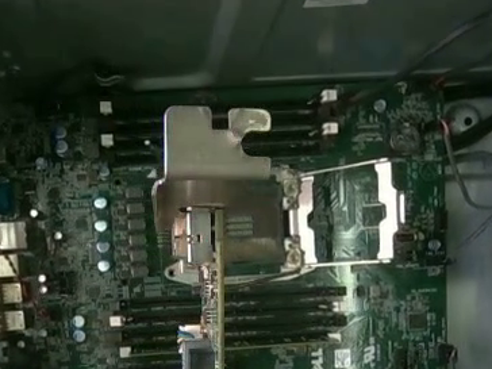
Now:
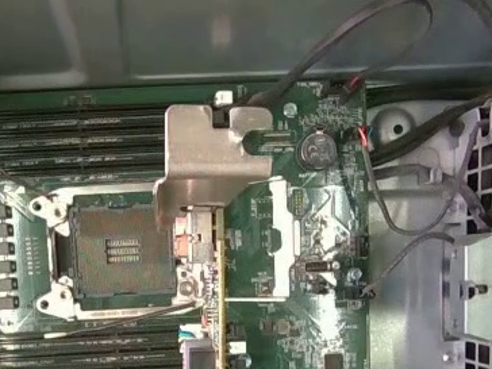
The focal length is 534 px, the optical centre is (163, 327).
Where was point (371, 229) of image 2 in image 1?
[448, 205]
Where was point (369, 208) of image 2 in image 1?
[447, 188]
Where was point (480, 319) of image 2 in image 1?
out of view
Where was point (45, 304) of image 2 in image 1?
[171, 273]
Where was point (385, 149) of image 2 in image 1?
[458, 138]
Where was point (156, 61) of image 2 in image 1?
[276, 65]
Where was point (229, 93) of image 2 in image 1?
[334, 92]
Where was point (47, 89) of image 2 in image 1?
[176, 90]
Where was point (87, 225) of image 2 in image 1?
hidden
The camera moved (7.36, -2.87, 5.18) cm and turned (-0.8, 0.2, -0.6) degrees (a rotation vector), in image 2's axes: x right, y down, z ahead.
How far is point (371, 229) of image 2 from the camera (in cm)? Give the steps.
Same point in image 1: (448, 205)
Lens distortion: small
With the camera's turn undone = (448, 205) rotated by (0.8, -0.2, 0.6) degrees = (448, 200)
Disparity in x = 448 - 371 = 77 px
Pixels from centre = 448 - 163 = 285 px
Depth = (focal length * move right - pixels from centre * move ahead) / disparity = (534 * 7.36 - 285 * 5.18) / 77 = (3930.24 - 1476.3) / 77 = 2453.94 / 77 = 31.9 cm
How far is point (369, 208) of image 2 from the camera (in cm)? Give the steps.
Same point in image 1: (447, 188)
Lens distortion: small
With the camera's turn undone = (447, 188) rotated by (0.8, -0.2, 0.6) degrees = (447, 183)
Disparity in x = 447 - 369 = 78 px
Pixels from centre = 447 - 163 = 284 px
Depth = (focal length * move right - pixels from centre * move ahead) / disparity = (534 * 7.36 - 284 * 5.18) / 78 = (3930.24 - 1471.12) / 78 = 2459.12 / 78 = 31.5 cm
